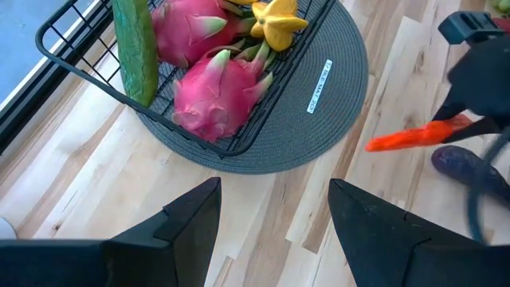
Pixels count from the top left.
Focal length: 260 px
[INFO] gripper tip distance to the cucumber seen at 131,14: 264 millimeters
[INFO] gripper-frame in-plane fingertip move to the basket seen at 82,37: 260 millimeters left and 77 millimeters up
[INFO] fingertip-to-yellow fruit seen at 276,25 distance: 278 millimeters
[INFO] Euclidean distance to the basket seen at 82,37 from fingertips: 402 millimeters
